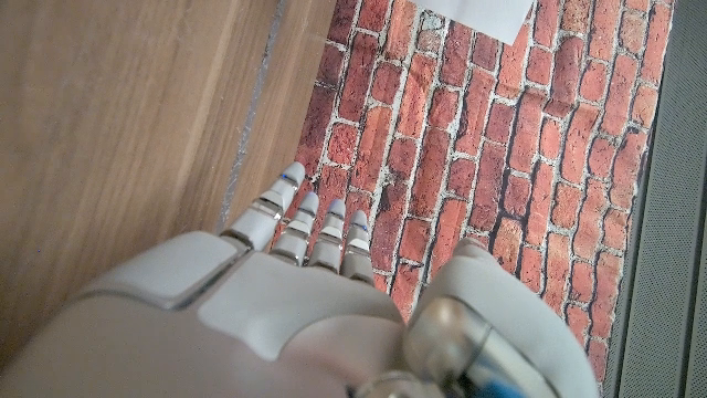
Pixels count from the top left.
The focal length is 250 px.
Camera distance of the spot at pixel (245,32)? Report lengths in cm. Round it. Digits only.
21

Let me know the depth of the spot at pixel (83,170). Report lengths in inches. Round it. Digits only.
4

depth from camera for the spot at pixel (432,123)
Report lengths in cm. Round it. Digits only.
56

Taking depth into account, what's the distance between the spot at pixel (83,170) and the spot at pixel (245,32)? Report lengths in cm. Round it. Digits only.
17

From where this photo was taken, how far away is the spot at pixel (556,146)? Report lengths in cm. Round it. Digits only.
58

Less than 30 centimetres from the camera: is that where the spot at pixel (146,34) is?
yes

